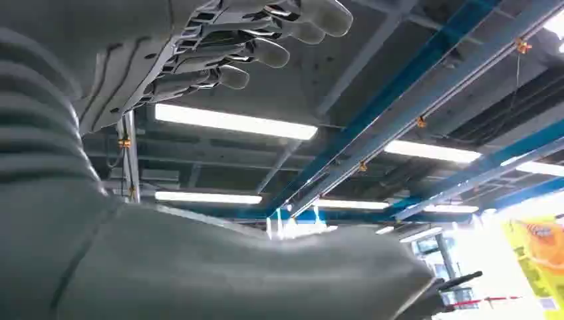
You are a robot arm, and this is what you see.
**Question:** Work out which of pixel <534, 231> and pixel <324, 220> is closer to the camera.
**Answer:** Pixel <534, 231>.

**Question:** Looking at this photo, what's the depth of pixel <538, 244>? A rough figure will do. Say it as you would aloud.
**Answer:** Thirty-eight centimetres.

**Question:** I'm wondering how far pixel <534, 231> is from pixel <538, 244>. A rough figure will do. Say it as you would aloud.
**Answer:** Two centimetres.

